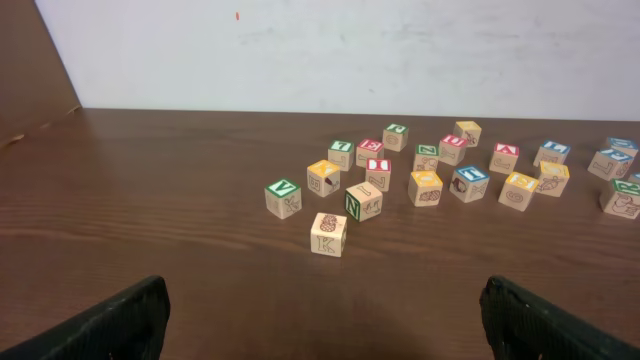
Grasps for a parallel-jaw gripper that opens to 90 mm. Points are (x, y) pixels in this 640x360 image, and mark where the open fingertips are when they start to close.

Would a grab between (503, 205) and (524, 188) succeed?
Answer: Yes

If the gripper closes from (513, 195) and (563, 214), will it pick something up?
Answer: No

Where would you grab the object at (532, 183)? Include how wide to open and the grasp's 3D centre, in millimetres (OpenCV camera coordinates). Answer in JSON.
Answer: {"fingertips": [[493, 188], [539, 206]], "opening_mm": 52, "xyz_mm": [230, 20, 384]}

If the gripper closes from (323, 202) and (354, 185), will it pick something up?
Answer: No

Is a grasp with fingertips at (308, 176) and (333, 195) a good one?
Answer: Yes

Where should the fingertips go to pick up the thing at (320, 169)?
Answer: [[304, 174], [341, 196]]

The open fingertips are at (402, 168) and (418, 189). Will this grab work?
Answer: No

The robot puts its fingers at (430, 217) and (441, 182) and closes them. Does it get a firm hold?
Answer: No

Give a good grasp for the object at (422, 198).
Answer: [[401, 195], [444, 193]]

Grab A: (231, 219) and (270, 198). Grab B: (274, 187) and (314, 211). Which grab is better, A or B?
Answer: B

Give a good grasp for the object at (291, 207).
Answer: [[267, 215], [306, 198]]

